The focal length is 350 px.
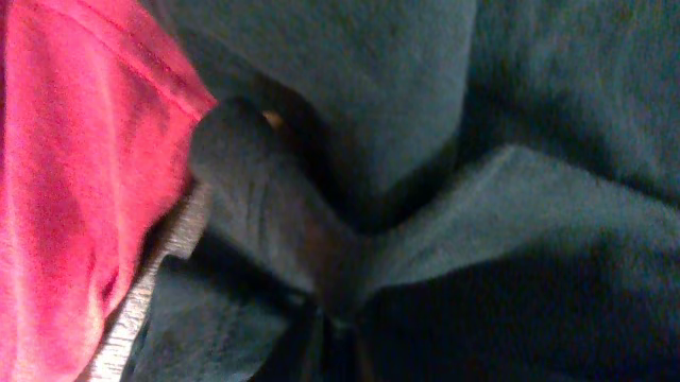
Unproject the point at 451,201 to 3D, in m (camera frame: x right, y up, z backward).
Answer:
(0.033, -0.003, -0.105)

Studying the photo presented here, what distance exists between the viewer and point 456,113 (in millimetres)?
105

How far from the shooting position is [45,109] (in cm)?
9.4

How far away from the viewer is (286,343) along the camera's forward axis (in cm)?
6.7

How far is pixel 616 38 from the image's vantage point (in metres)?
0.107

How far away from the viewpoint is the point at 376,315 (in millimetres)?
81

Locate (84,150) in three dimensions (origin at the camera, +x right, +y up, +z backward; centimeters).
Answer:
(-7.4, 1.2, -9.9)

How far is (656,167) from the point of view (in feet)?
0.363

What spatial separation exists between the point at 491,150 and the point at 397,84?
0.036 meters

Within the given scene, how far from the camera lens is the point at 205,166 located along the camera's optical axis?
10.0 cm

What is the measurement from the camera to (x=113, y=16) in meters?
0.093

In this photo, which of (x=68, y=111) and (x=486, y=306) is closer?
(x=68, y=111)

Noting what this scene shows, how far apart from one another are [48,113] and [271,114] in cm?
6.1

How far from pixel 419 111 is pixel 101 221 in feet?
0.328

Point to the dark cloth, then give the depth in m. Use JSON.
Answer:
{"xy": [510, 213], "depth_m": 0.110}

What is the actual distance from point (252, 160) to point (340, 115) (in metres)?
0.028
